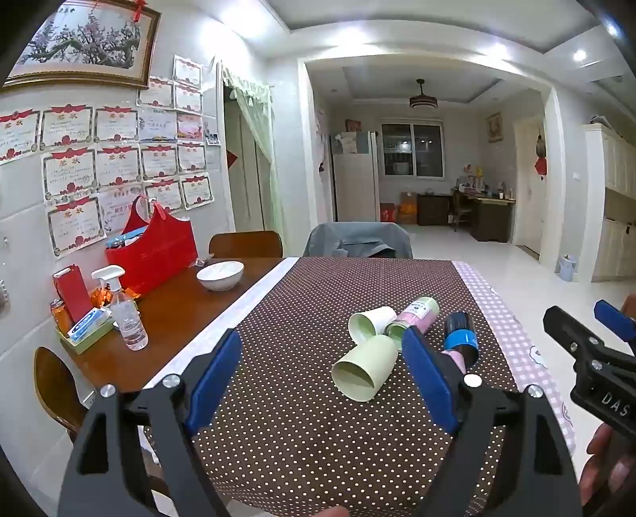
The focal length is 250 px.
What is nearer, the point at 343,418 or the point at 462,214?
the point at 343,418

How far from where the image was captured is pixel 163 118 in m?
0.94

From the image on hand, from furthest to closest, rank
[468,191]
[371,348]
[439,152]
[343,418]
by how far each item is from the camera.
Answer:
[439,152], [468,191], [371,348], [343,418]

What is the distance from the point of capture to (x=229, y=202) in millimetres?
1683

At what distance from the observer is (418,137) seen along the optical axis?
4.33m

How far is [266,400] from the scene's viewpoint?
0.35 metres

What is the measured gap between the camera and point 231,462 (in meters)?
0.23

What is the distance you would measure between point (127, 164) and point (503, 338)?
1472 mm

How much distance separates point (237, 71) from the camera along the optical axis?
147.9 centimetres

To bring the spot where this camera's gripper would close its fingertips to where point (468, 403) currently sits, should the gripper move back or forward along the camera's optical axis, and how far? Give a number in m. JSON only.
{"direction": "back", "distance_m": 0.070}

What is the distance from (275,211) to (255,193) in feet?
0.94

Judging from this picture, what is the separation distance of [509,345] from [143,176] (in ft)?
4.86

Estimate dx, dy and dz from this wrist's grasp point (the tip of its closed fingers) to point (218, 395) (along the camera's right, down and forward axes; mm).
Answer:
(-41, 17, -48)

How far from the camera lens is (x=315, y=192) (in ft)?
8.34

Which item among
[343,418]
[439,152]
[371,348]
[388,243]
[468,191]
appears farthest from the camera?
[439,152]

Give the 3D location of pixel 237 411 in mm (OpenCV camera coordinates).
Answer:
(-130, 230, 321)

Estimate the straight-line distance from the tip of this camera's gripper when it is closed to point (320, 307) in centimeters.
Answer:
49.4

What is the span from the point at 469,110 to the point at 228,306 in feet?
18.36

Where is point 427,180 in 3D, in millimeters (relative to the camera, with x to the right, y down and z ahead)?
(2285, -1818, 4604)

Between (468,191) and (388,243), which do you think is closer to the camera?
(388,243)

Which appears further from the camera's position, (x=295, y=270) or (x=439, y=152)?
(x=439, y=152)

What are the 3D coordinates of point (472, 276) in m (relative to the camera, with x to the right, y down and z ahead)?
(0.508, 0.033, 0.705)

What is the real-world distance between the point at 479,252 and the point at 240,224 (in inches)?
124.23

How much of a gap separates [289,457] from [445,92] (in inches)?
199.10

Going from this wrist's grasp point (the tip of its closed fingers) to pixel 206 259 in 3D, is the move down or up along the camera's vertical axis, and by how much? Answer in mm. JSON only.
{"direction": "up", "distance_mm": 69}

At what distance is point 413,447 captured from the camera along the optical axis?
0.795 ft

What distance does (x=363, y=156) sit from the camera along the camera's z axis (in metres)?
3.64
